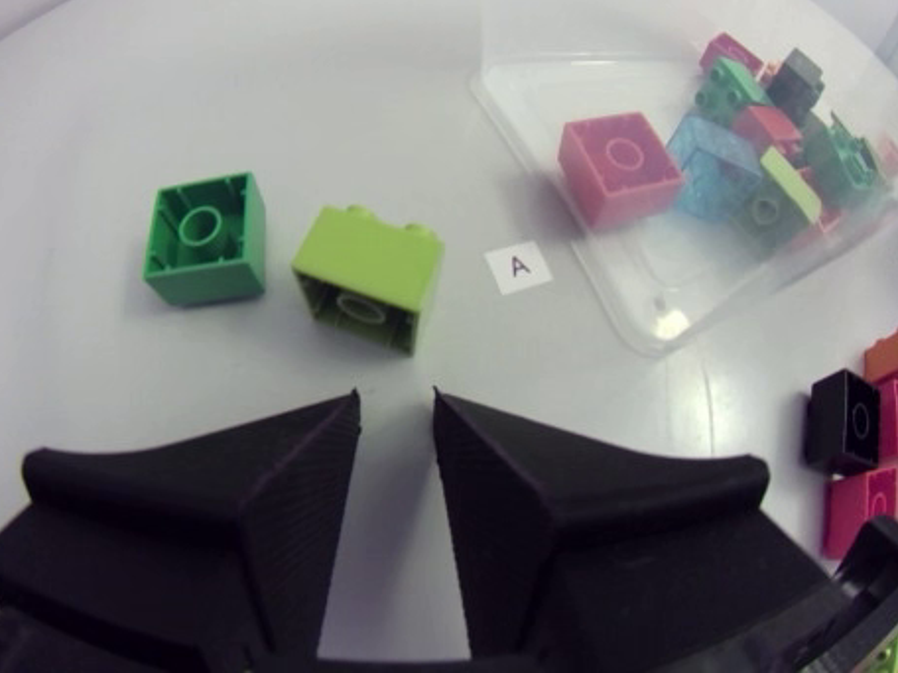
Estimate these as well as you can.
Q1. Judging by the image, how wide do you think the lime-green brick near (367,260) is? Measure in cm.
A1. I'd say 3.2 cm.

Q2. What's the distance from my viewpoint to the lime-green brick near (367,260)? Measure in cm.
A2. 10.1 cm from the camera.

